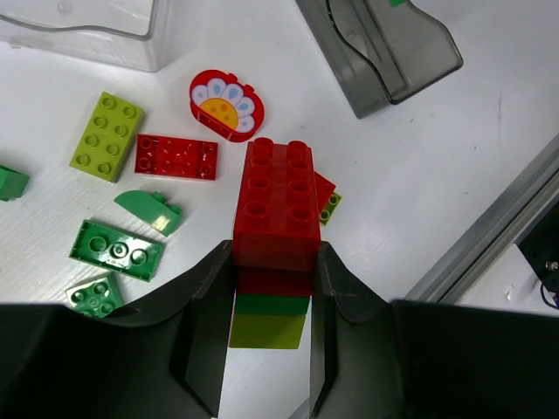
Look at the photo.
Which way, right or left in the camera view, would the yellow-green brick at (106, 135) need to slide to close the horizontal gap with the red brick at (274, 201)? right
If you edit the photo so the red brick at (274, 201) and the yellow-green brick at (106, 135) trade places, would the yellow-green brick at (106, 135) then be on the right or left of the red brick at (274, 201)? right
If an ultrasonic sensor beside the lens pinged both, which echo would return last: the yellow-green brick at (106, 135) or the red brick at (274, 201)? the yellow-green brick
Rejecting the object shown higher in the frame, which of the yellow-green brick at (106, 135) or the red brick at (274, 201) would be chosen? the red brick
